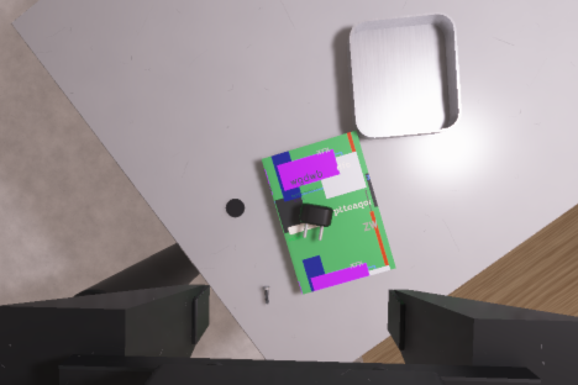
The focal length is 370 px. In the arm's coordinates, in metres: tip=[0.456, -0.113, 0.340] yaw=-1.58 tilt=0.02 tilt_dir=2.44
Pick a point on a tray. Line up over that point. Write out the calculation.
Tray: pixel (404, 75)
Going straight down, the gripper lands at: (303, 221)
Offset right in the picture ≈ 0.122 m
Offset up in the picture ≈ 0.183 m
Picture right, in the arm's axes = (cos(yaw), sin(yaw)) = (cos(-1.58), sin(-1.58)) = (-0.009, -1.000)
Picture up, in the arm's axes = (-sin(yaw), cos(yaw)) = (1.000, -0.009)
Move = offset right × picture right + offset up × picture up = 0.122 × (-0.009, -1.000) + 0.183 × (1.000, -0.009) = (0.182, -0.124) m
Target = tip + move = (0.456, -0.113) + (0.182, -0.124) = (0.638, -0.237) m
Distance to move = √(0.182² + (-0.124)²) = 0.220 m
Lined up already (within 0.02 m)? 0.220 ≥ 0.02, so no
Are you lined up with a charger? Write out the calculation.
Charger: pixel (315, 217)
Going straight down, the gripper lands at: (303, 221)
Offset right in the picture ≈ 0.014 m
Offset up in the picture ≈ 0.005 m
Picture right, in the arm's axes = (cos(yaw), sin(yaw)) = (cos(-1.58), sin(-1.58)) = (-0.009, -1.000)
Picture up, in the arm's axes = (-sin(yaw), cos(yaw)) = (1.000, -0.009)
Move = offset right × picture right + offset up × picture up = 0.014 × (-0.009, -1.000) + 0.005 × (1.000, -0.009) = (0.005, -0.014) m
Target = tip + move = (0.456, -0.113) + (0.005, -0.014) = (0.461, -0.127) m
Distance to move = √(0.005² + (-0.014)²) = 0.015 m
Lined up (within 0.02 m)? 0.015 < 0.02, so yes
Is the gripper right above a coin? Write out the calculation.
Coin: pixel (235, 207)
Going straight down, the gripper lands at: (303, 221)
Offset right in the picture ≈ -0.090 m
Offset up in the picture ≈ 0.010 m
Picture right, in the arm's axes = (cos(yaw), sin(yaw)) = (cos(-1.58), sin(-1.58)) = (-0.009, -1.000)
Picture up, in the arm's axes = (-sin(yaw), cos(yaw)) = (1.000, -0.009)
Move = offset right × picture right + offset up × picture up = -0.090 × (-0.009, -1.000) + 0.010 × (1.000, -0.009) = (0.011, 0.090) m
Target = tip + move = (0.456, -0.113) + (0.011, 0.090) = (0.467, -0.023) m
Distance to move = √(0.011² + 0.090²) = 0.091 m
Lined up (within 0.02 m)? 0.091 ≥ 0.02, so no
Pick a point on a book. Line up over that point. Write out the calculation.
Book: pixel (351, 204)
Going straight down, the gripper lands at: (303, 221)
Offset right in the picture ≈ 0.059 m
Offset up in the picture ≈ 0.021 m
Picture right, in the arm's axes = (cos(yaw), sin(yaw)) = (cos(-1.58), sin(-1.58)) = (-0.009, -1.000)
Picture up, in the arm's axes = (-sin(yaw), cos(yaw)) = (1.000, -0.009)
Move = offset right × picture right + offset up × picture up = 0.059 × (-0.009, -1.000) + 0.021 × (1.000, -0.009) = (0.020, -0.059) m
Target = tip + move = (0.456, -0.113) + (0.020, -0.059) = (0.476, -0.172) m
Distance to move = √(0.020² + (-0.059)²) = 0.062 m
Lined up already (within 0.02 m)? 0.062 ≥ 0.02, so no
